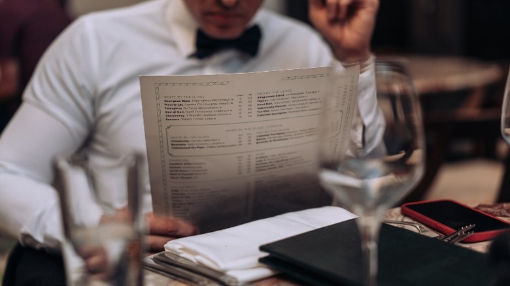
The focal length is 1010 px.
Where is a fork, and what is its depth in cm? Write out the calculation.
Location: (439, 237)
Edge pixels: (383, 221), (472, 234)
Span in pixels = sqrt((472 - 383)**2 + (234 - 221)**2) = 90 px
True span ~ 9.8 cm
Distance from the camera = focal length * true span / span in pixels = 1010 * 9.8 / 90 = 110.0 cm
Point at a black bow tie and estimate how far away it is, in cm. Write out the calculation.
Location: (237, 43)
Edge pixels: (196, 47), (259, 39)
Span in pixels = sqrt((259 - 196)**2 + (47 - 39)**2) = 64 px
True span ~ 10.5 cm
Distance from the camera = focal length * true span / span in pixels = 1010 * 10.5 / 64 = 165.7 cm
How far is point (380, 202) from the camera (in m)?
0.88
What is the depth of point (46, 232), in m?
1.29
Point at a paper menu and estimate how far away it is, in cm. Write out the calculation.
Location: (238, 143)
Edge pixels: (150, 164), (352, 111)
Span in pixels = sqrt((352 - 150)**2 + (164 - 111)**2) = 209 px
True span ~ 25.0 cm
Distance from the camera = focal length * true span / span in pixels = 1010 * 25.0 / 209 = 120.8 cm
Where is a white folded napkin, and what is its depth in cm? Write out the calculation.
Location: (248, 240)
Edge pixels: (166, 251), (353, 214)
Span in pixels = sqrt((353 - 166)**2 + (251 - 214)**2) = 191 px
True span ~ 20.0 cm
Distance from the camera = focal length * true span / span in pixels = 1010 * 20.0 / 191 = 105.8 cm
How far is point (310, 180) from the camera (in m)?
1.33
